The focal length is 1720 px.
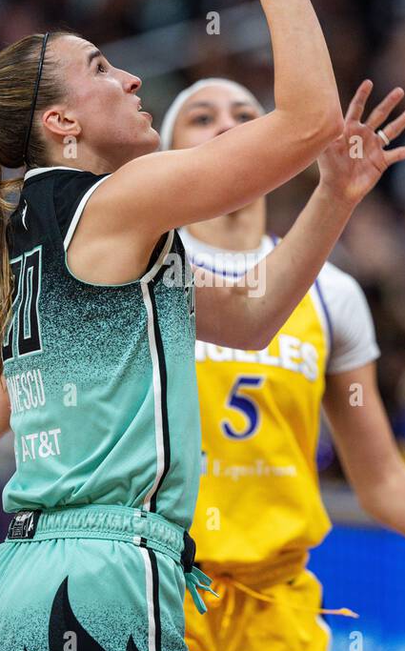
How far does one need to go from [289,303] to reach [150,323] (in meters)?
0.53

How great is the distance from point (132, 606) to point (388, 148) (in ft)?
19.4

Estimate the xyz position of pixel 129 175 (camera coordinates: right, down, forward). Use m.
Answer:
(-0.14, -0.28, 3.20)

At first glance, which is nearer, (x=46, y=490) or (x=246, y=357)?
(x=46, y=490)

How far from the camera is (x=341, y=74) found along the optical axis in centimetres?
948

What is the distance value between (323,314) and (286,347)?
176mm

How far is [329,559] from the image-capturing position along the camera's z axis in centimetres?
694

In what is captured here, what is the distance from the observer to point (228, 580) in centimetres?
434

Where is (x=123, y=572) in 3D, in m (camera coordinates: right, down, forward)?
(-0.14, 0.45, 3.12)

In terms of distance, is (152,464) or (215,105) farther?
(215,105)

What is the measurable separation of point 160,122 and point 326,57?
7417 mm

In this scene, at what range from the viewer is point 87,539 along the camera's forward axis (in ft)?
10.3

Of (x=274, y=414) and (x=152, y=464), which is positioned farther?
(x=274, y=414)

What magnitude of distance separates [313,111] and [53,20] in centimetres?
831

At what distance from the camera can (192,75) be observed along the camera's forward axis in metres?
10.1

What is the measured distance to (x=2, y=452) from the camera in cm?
797

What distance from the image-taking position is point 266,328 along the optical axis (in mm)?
3710

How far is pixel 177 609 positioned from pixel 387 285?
17.5ft

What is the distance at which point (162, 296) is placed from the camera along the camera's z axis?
10.7 feet

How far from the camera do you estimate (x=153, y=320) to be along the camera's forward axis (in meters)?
3.24

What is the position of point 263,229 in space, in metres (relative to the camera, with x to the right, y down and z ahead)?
(0.17, -0.27, 4.86)
